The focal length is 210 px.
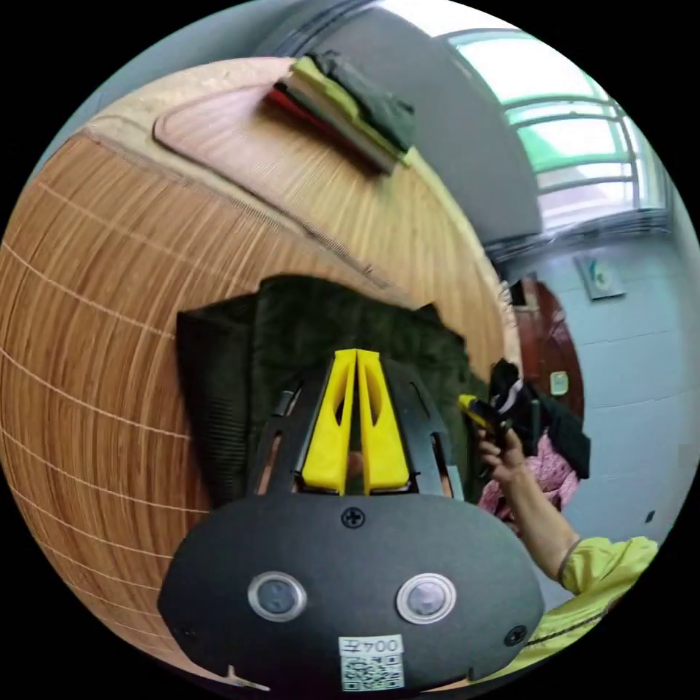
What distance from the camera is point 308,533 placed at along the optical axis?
0.131ft

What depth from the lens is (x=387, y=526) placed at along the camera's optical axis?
0.136 ft

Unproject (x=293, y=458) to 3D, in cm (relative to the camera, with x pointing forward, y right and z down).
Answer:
(6.5, -2.0, 3.8)

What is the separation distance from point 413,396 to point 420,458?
0.031 m

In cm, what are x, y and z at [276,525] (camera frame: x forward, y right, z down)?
(4.1, -2.0, 4.6)

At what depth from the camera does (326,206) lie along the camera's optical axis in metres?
0.248

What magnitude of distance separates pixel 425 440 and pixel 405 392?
26 mm

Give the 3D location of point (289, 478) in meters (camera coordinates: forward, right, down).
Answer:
(0.059, -0.020, 0.042)

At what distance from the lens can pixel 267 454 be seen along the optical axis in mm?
66

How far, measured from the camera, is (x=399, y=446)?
71mm

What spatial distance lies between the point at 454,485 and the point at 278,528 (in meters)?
0.057

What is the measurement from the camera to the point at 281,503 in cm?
4.6

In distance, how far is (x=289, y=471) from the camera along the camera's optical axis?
61 millimetres

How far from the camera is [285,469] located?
6.1 cm

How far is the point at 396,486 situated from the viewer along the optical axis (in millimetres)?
59

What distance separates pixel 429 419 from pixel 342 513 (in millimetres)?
51

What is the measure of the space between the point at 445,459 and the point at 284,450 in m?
0.059
